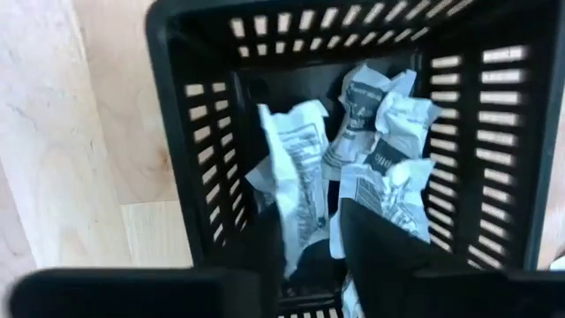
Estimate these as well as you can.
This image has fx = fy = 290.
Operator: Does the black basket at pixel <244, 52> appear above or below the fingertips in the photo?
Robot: In the photo, the black basket at pixel <244, 52> is above the fingertips.
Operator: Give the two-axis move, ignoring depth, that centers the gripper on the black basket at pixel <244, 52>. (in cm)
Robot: You'd go 2.5 centimetres to the left and 5.6 centimetres up.
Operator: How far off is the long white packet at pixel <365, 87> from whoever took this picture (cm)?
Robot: Its depth is about 12.1 centimetres.
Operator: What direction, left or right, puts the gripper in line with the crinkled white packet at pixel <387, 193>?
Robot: right
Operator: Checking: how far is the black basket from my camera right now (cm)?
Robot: 10.8 centimetres.
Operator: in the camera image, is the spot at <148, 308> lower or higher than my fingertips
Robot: The spot at <148, 308> is lower in the camera image.
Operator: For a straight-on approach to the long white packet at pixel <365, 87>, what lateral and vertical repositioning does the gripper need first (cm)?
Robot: Shift 2.5 centimetres to the right and 4.2 centimetres up.
